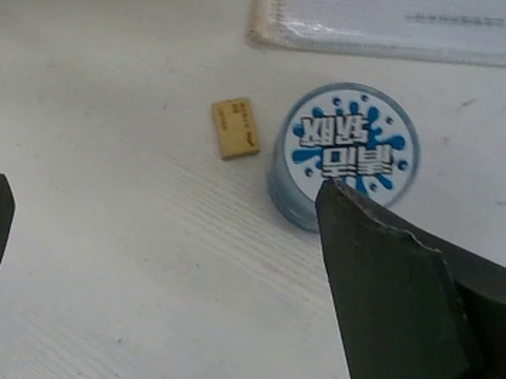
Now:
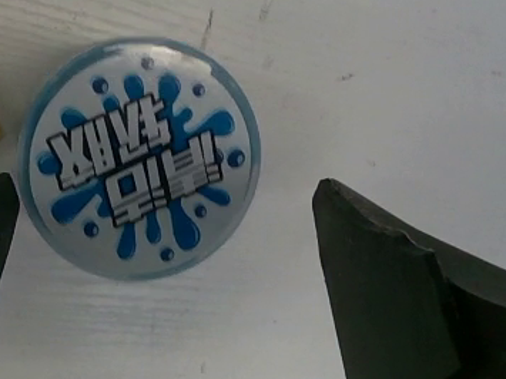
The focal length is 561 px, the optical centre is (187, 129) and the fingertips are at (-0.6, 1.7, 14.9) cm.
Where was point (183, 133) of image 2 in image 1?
[374, 140]
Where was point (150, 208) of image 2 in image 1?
[344, 174]
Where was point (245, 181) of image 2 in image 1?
[405, 181]
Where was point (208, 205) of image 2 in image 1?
[378, 185]
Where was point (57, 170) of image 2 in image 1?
[301, 135]
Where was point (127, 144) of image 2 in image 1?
[342, 135]
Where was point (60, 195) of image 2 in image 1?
[298, 148]
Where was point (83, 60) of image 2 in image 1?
[331, 86]
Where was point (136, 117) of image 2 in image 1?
[350, 123]
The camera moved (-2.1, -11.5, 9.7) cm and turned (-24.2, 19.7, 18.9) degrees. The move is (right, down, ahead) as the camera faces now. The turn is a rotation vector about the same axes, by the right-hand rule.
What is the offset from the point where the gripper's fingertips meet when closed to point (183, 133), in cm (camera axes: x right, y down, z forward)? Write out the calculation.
In image 1: (374, 140)
Lens distortion: small
Corrected for the turn = (374, 140) rotated by (24.2, -19.7, -18.9) degrees = (136, -136)
Parallax in y = -136 − 133 = -269 px
Pixels from centre = -136 − 129 = -265 px
Depth = (focal length × move down − pixels from centre × move ahead) ÷ parallax = (561 × (-11.5) − (-265) × 9.7) ÷ (-269) = (-6451.5 − (-2570.5)) ÷ (-269) = -3881 ÷ (-269) = 14.4 cm
Right of the camera = (x − centre x) × depth ÷ focal length = (183 − 187) × 14.4 ÷ 561 = -0.1 cm
Down from the camera = (y − centre y) × depth ÷ focal length = (133 − 129) × 14.4 ÷ 561 = 0.1 cm
Offset = (right, down, depth) − fingertips = (-0.1, 0.1, 14.4) − (-0.6, 1.7, 14.9) = (0.5, -1.6, -0.5) cm
Between the fingers? maybe
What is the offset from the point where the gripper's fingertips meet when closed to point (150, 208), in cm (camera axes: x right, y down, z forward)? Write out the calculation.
In image 1: (344, 174)
Lens distortion: small
Corrected for the turn = (344, 174) rotated by (24.2, -19.7, -18.9) degrees = (117, -90)
Parallax in y = -90 − 208 = -298 px
Pixels from centre = -90 − 129 = -219 px
Depth = (focal length × move down − pixels from centre × move ahead) ÷ parallax = (561 × (-11.5) − (-219) × 9.7) ÷ (-298) = (-6451.5 − (-2124.3)) ÷ (-298) = -4327.2 ÷ (-298) = 14.5 cm
Right of the camera = (x − centre x) × depth ÷ focal length = (150 − 187) × 14.5 ÷ 561 = -1.0 cm
Down from the camera = (y − centre y) × depth ÷ focal length = (208 − 129) × 14.5 ÷ 561 = 2.0 cm
Offset = (right, down, depth) − fingertips = (-1.0, 2.0, 14.5) − (-0.6, 1.7, 14.9) = (-0.4, 0.3, -0.4) cm
Between the fingers? yes
